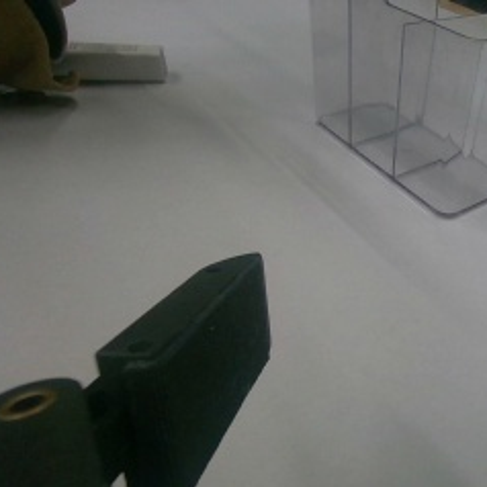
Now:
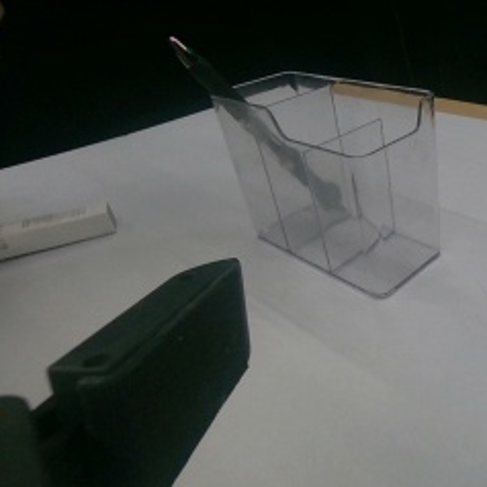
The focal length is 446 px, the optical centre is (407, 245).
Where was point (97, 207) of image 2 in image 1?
[150, 48]
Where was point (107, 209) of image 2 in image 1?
[160, 53]
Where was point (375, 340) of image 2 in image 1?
[433, 260]
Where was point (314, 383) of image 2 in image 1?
[360, 288]
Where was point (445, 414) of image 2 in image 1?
out of view
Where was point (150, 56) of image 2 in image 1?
out of view
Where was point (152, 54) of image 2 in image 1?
out of view
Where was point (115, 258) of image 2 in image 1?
[161, 109]
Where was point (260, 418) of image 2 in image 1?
[297, 310]
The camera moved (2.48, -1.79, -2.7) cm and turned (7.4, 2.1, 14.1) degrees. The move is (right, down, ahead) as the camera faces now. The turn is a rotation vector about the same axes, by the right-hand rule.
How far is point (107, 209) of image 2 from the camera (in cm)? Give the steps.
In image 1: (160, 53)
Lens distortion: small
With the camera's turn undone = (160, 53) rotated by (-7.4, -2.1, -14.1) degrees = (116, 180)
Shift in y = 180 - 209 = -29 px
Pixels from centre = 180 - 245 = -65 px
Depth = (focal length × move down - pixels from centre × move ahead) / shift = (446 × (-1.79) - (-65) × (-2.7)) / (-29) = (-798.34 - 175.5) / (-29) = -973.84 / (-29) = 33.6 cm
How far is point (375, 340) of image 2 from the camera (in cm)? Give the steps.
In image 1: (433, 260)
Lens distortion: small
With the camera's turn undone = (433, 260) rotated by (-7.4, -2.1, -14.1) degrees = (427, 313)
Shift in x = 427 - 375 = 52 px
Pixels from centre = 427 - 407 = 20 px
Depth = (focal length × move right - pixels from centre × move ahead) / shift = (446 × 2.48 - 20 × (-2.7)) / 52 = (1106.08 - (-54)) / 52 = 1160.08 / 52 = 22.3 cm
